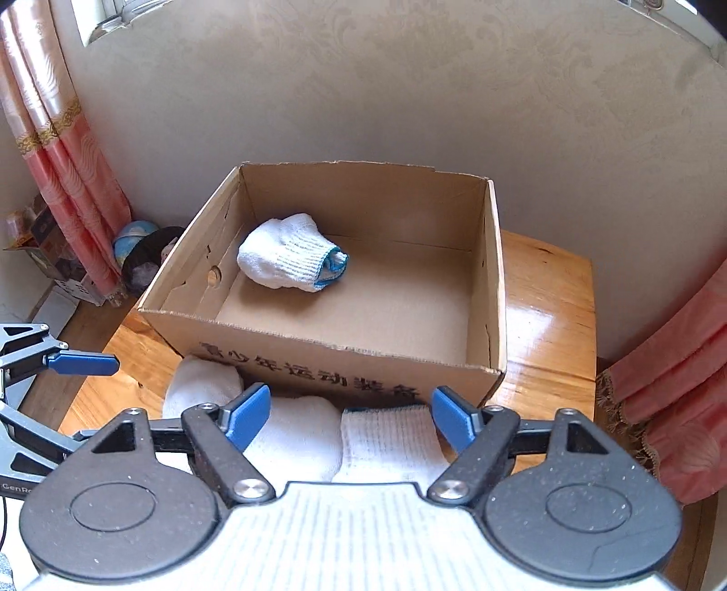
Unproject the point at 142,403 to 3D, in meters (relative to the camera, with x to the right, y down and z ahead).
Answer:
(-0.235, 0.102, 0.311)

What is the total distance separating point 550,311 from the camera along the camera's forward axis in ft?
1.097

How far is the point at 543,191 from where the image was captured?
50.2 centimetres

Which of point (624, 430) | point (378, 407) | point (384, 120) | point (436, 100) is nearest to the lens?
point (378, 407)

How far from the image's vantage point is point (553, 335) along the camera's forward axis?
317mm

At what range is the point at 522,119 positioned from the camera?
41.6cm

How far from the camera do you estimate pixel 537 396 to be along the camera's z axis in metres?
0.283

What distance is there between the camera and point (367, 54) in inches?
16.45

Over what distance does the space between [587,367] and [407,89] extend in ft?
1.537

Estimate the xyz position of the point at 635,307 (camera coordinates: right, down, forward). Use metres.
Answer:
(0.661, -0.009, 0.592)

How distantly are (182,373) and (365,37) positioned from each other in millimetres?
519

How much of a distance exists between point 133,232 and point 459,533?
121.6 centimetres

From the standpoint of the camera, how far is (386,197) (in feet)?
1.206

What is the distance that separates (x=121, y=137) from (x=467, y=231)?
97.9cm

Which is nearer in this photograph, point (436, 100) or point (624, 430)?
point (436, 100)

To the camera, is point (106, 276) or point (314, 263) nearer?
point (314, 263)

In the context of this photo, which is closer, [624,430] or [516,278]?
[516,278]

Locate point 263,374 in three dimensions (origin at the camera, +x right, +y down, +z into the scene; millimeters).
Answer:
(-80, 55, 285)

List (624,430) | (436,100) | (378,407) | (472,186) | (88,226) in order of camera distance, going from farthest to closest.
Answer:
(88,226) > (624,430) > (436,100) > (472,186) > (378,407)

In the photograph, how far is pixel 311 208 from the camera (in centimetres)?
40.8

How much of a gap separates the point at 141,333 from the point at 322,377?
0.270m

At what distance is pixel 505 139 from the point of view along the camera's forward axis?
458mm

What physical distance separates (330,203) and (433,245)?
135mm
